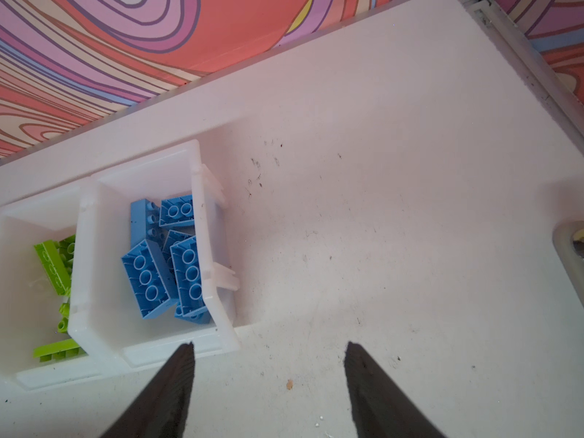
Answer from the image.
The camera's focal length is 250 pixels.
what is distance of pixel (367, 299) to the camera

Roughly 24.2 cm.

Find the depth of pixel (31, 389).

Approximately 21.8 cm.

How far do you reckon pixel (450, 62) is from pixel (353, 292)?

~28.0 cm

